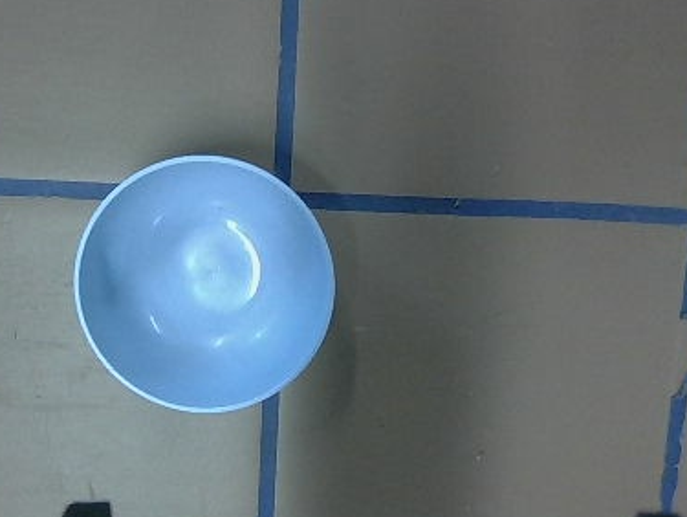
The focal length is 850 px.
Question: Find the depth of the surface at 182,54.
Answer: Approx. 47.5 centimetres.

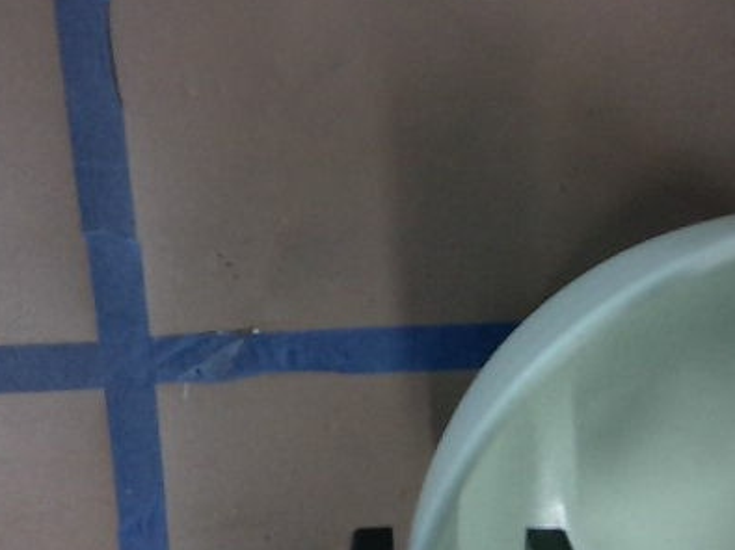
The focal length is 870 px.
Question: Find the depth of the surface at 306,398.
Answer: Approx. 17.9 centimetres.

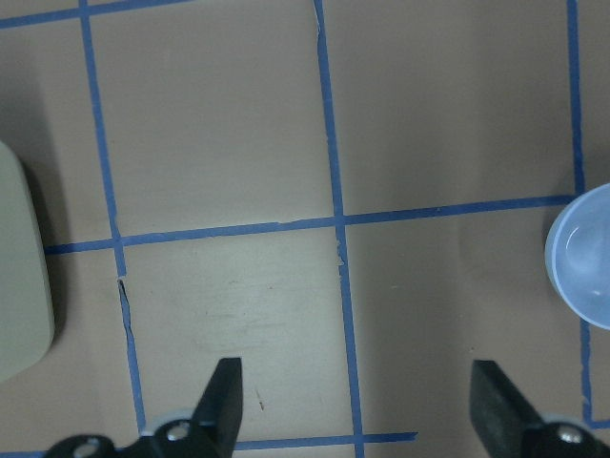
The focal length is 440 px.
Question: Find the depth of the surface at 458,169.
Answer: Approx. 44.7 centimetres.

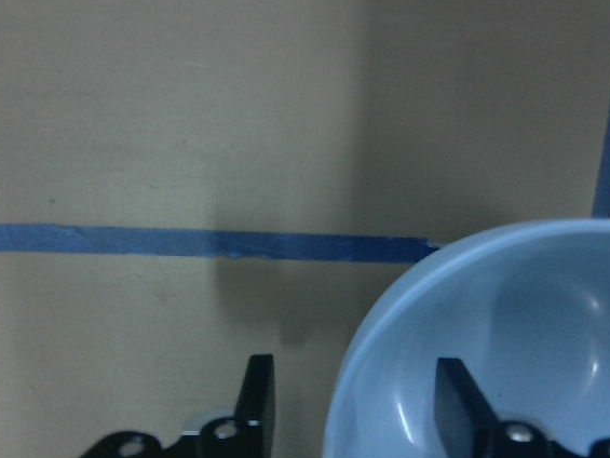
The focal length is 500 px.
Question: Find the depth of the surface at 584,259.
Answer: Approx. 17.6 centimetres.

